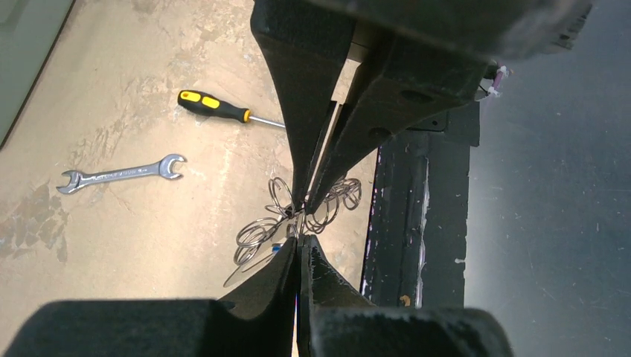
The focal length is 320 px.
<question>Distance of point 440,297 from the lens, in inches?</question>
<answer>13.8</answer>
<question>Using depth, how far is point 346,50 from point 283,196, in inches?</question>
<answer>13.3</answer>
<question>How far is point 120,115 from me, looking through this camera, in inches?</question>
<answer>17.9</answer>
<question>How far do you reckon point 440,297 is from point 347,233, in inches?</question>
<answer>4.9</answer>
<question>Estimate the distance between the camera and point 206,82. (Unit: inches)</question>
<answer>18.2</answer>
